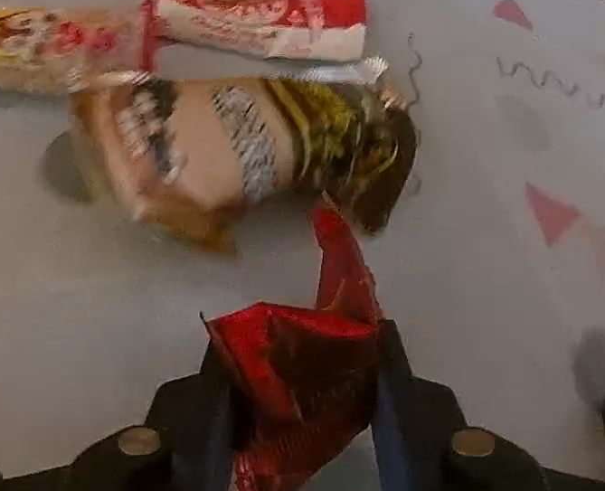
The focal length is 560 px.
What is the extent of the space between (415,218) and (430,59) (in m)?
0.085

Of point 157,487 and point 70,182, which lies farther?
point 70,182

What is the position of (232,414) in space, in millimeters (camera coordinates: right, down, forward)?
(-12, 31, 96)

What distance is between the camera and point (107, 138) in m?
0.139

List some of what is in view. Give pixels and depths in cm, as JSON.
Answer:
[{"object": "red snack packet", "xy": [307, 372], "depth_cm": 9.8}]

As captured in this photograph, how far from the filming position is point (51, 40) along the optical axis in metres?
0.157

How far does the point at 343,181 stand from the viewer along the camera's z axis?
0.163 metres

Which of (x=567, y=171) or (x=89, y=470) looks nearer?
(x=89, y=470)

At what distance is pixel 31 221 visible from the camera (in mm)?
151

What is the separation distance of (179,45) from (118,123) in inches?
2.94

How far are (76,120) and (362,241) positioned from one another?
9.4 centimetres

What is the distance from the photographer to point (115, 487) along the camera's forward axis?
0.225 ft

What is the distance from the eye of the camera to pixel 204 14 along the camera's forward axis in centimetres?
19.5

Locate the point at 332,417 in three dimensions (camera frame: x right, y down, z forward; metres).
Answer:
(0.006, 0.033, 0.102)

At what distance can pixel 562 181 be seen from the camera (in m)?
0.206

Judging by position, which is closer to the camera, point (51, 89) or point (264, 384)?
point (264, 384)

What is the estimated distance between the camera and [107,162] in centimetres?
13.8

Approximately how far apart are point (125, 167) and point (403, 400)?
89 millimetres
